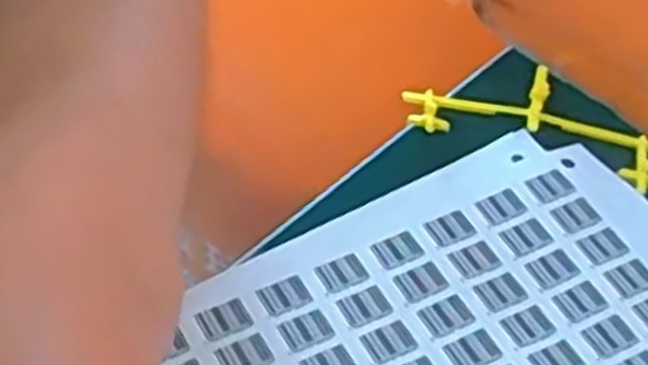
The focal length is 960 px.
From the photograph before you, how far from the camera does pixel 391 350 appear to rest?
0.278m

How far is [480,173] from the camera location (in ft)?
1.074

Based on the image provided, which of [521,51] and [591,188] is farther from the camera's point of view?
[521,51]

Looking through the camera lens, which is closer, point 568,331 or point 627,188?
point 568,331

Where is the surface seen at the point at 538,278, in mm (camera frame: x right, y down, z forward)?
(65, 29, 302)

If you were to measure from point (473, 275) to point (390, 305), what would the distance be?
28mm

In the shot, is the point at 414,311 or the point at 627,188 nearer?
the point at 414,311

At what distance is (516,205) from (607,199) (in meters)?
0.031

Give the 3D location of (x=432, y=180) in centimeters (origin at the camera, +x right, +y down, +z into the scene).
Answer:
(3.6, -0.1, 32.3)

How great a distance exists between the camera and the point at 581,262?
308mm

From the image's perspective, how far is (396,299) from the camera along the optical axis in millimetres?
290

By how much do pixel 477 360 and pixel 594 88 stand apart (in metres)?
0.127

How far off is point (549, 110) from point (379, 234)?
0.288 ft

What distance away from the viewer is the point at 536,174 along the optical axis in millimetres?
329

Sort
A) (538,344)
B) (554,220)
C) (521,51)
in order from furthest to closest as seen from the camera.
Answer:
(521,51)
(554,220)
(538,344)

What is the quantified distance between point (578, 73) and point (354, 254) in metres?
0.121

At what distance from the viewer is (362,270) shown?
0.967 feet

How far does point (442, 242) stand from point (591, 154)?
7.0 cm

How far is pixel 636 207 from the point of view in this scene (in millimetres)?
324

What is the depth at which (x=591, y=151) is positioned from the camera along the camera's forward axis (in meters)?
0.340

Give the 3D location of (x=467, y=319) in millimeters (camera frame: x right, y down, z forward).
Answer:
(42, 40, 288)

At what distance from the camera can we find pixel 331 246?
0.299m

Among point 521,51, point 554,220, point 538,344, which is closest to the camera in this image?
point 538,344
